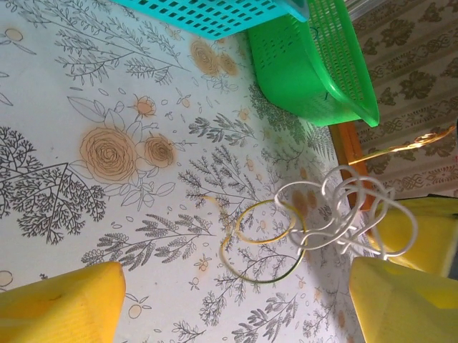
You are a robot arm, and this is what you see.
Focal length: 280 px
### Gust hitting the green basket seen at (312,74) on its outward-facing side: would it move left or right in the photo?
Left

### Sliding the camera sideways to centre the green basket seen at (312,74), which way should it move, right or left?
Right

